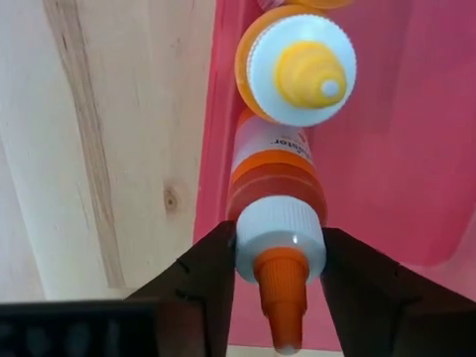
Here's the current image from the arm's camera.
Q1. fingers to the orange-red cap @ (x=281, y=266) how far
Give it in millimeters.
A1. 25 mm

